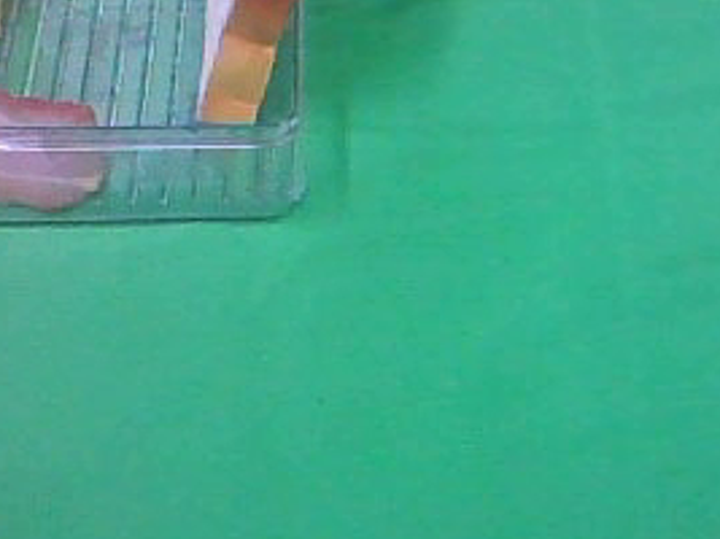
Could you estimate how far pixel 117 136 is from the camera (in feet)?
1.457

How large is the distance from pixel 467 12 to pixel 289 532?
0.236 m

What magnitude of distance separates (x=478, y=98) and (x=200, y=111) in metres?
0.103

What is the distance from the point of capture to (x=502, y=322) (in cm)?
43.6

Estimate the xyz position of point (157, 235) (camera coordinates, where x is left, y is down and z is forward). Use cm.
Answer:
(6.9, -1.1, 45.9)

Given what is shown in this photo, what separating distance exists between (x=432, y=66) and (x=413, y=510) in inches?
7.49

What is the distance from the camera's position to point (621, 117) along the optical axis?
0.495 meters

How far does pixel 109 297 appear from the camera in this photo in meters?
0.443

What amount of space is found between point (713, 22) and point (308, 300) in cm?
20.8

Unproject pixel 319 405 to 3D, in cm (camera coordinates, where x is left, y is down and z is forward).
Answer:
(1.2, 4.2, 41.6)

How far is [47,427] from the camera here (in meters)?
0.412

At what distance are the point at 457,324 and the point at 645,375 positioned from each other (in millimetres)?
62

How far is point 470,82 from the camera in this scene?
1.663 feet

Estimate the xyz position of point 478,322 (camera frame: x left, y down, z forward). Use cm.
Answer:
(-3.9, 1.7, 43.6)

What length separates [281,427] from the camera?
16.19 inches

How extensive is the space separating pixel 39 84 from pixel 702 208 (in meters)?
0.245

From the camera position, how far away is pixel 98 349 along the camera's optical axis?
1.410 feet

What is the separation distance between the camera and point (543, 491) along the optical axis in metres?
0.397

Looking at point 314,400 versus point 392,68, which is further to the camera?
point 392,68
